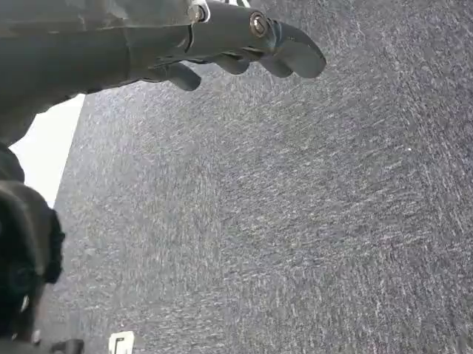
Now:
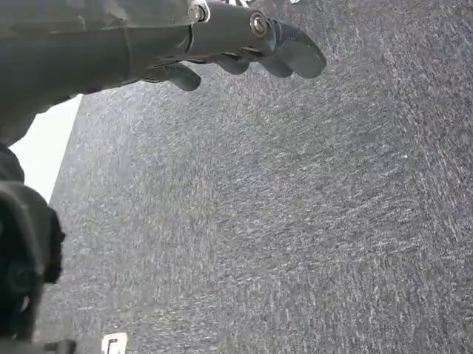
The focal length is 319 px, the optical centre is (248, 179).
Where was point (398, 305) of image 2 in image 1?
[404, 298]
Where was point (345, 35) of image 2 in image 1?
[346, 29]
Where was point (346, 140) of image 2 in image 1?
[349, 135]
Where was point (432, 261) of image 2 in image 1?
[438, 253]
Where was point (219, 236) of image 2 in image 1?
[223, 234]
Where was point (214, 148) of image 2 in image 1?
[217, 146]
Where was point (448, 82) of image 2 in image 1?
[451, 73]
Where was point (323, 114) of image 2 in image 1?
[326, 109]
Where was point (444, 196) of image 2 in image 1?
[449, 188]
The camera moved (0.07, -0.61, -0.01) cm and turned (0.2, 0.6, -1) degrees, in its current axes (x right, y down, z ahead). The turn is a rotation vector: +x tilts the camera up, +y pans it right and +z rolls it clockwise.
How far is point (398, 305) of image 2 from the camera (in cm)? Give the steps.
Match in image 1: (404, 298)
Lens distortion: small
Corrected for the turn = (404, 298) rotated by (-0.2, -0.6, 1) degrees = (398, 301)
Parallax in y = 301 − 305 = -4 px, too small to triangulate
Estimated depth ≈ 51.6 cm
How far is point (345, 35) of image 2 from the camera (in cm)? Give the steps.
Match in image 1: (346, 29)
Lens distortion: small
Corrected for the turn = (346, 29) rotated by (-0.2, -0.6, 1) degrees = (345, 33)
Parallax in y = 33 − 35 = -2 px, too small to triangulate
Estimated depth ≈ 79.6 cm
